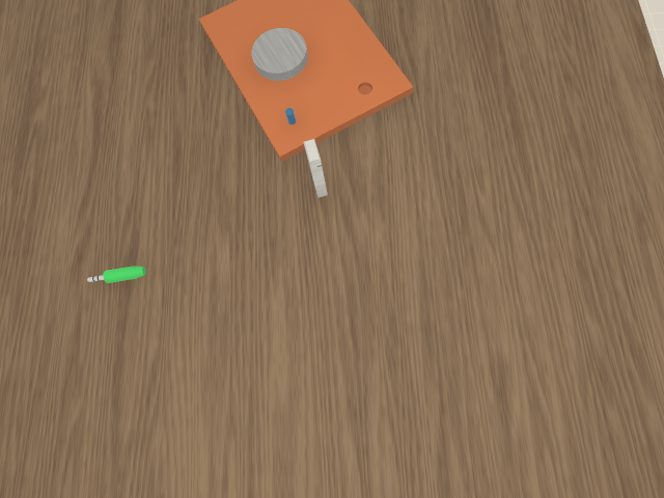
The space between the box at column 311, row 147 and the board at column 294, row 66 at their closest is 27 millimetres.
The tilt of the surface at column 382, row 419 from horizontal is 0°.
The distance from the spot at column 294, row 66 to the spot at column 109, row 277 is 215 millimetres.
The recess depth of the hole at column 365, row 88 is 4 millimetres.
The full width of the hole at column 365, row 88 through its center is 12 millimetres.
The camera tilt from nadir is 19°.
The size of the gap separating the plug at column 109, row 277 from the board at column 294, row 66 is 130 millimetres.
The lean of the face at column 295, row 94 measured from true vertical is 90°.
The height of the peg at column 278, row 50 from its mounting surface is 9 millimetres.
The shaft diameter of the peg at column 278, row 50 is 45 millimetres.
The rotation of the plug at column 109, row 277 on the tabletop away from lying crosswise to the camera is 8°.
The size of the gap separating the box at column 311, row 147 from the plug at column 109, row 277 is 139 millimetres.
